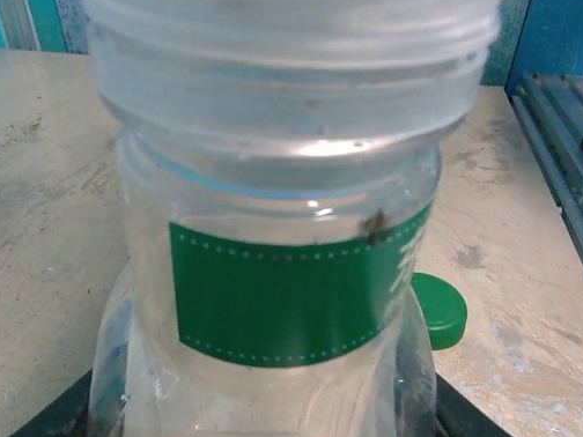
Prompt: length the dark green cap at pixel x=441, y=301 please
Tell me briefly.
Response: The object referred to as the dark green cap at pixel x=441, y=301 is roughly 3.3cm long.

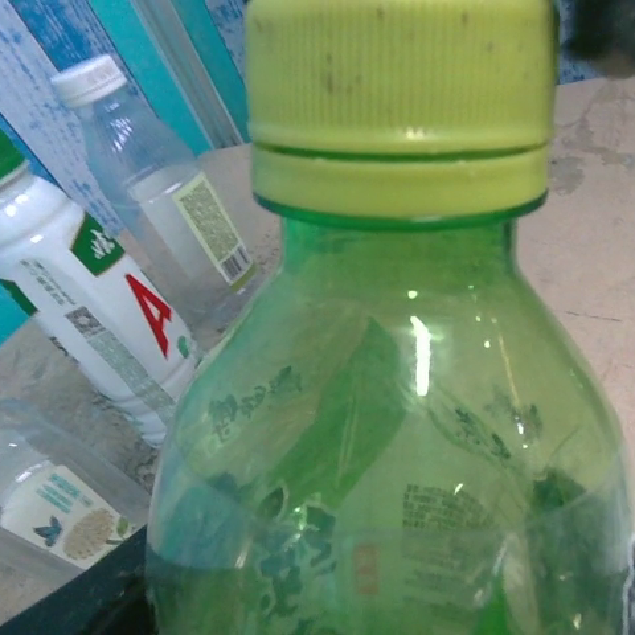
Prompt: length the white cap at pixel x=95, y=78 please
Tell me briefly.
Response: The object referred to as the white cap at pixel x=95, y=78 is roughly 4.0cm long.

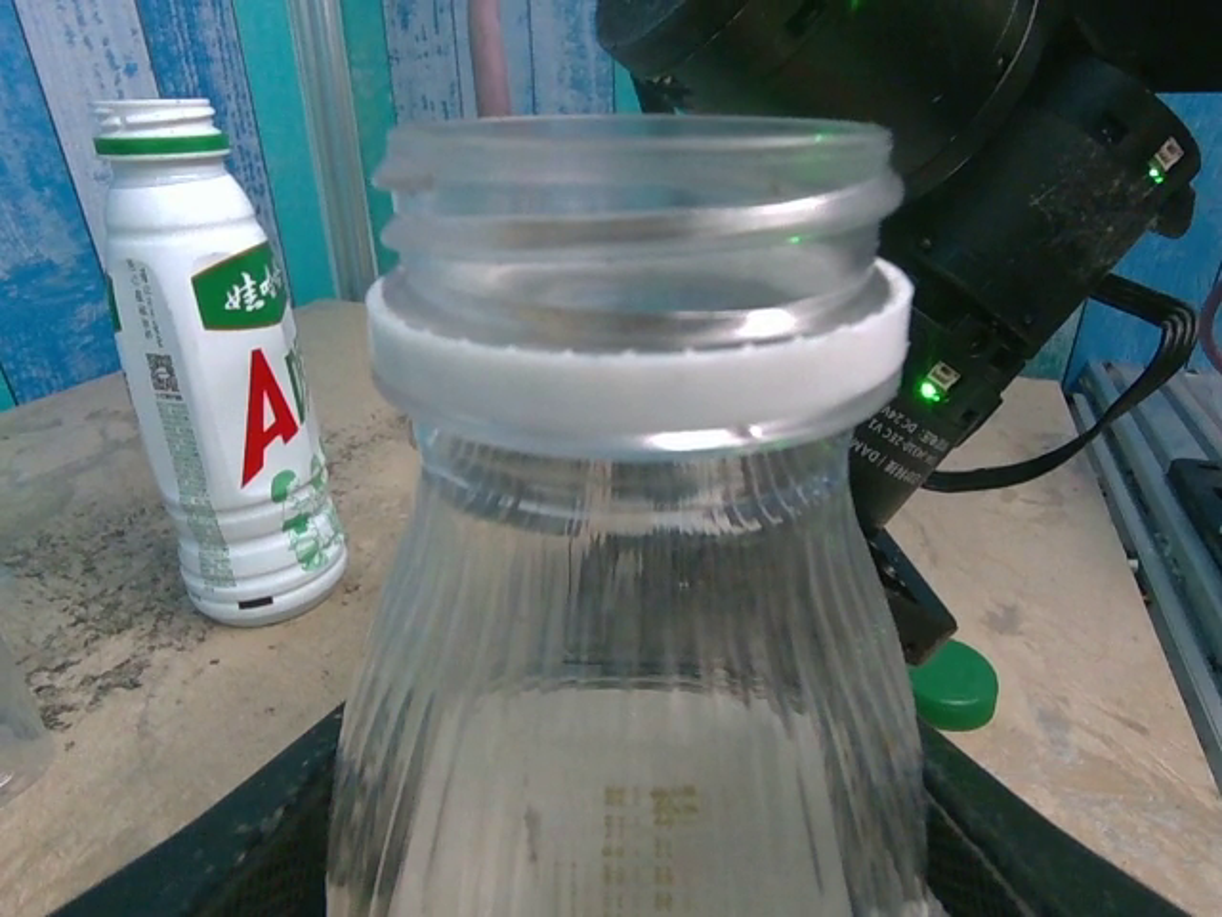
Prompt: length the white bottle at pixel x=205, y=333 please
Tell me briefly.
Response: The object referred to as the white bottle at pixel x=205, y=333 is roughly 19.6cm long.

